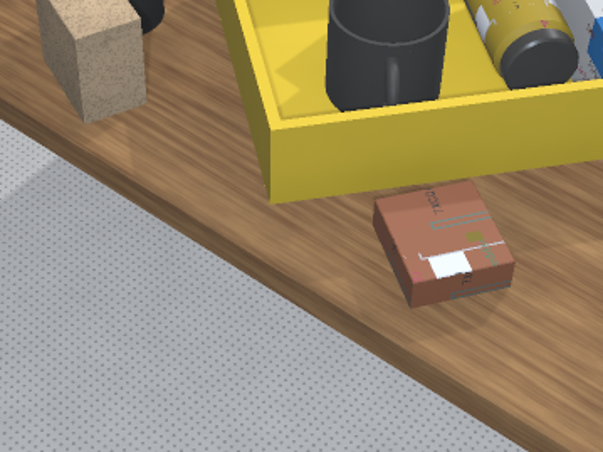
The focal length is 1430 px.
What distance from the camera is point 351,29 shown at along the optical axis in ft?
3.685

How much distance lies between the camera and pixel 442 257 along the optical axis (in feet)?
3.183

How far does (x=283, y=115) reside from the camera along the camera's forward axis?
1.097 metres

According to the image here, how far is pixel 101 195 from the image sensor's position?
1.875 metres

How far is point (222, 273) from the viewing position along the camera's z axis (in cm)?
179.1

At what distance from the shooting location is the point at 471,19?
3.871 feet

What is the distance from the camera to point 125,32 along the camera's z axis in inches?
41.10

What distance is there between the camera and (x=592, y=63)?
108.5cm

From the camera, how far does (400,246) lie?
0.976 meters
